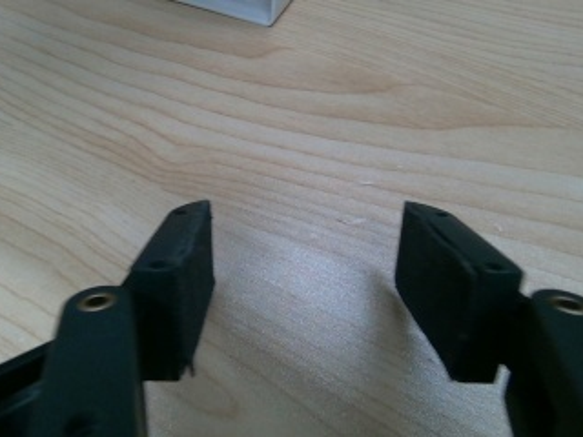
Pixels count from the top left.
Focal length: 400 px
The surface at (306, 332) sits 10.6 centimetres from the camera.
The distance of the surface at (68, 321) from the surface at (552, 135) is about 16.1 centimetres.
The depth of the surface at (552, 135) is 14.6 centimetres.
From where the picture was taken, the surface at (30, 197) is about 12.5 centimetres away.
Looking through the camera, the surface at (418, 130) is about 14.5 centimetres away.
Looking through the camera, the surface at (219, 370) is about 10.0 centimetres away.
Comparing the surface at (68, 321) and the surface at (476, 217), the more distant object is the surface at (476, 217).
